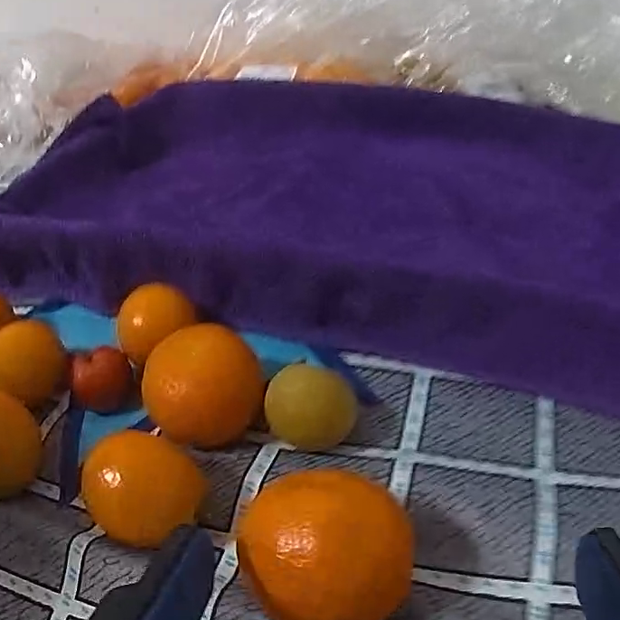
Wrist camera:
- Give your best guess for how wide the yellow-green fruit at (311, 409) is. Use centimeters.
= 2.7
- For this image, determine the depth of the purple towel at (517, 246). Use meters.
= 0.247
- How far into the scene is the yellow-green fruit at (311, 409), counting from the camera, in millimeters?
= 159
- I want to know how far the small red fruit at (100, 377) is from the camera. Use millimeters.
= 171
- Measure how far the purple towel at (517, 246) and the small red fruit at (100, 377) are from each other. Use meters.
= 0.184
